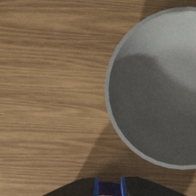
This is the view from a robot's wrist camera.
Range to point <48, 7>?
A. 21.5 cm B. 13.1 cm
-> A.
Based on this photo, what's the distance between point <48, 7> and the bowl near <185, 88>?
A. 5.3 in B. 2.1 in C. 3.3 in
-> A.
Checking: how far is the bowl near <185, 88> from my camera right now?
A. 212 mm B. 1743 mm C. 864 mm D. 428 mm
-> A.
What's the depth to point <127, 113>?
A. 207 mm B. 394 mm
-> A.
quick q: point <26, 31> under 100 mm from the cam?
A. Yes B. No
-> B.
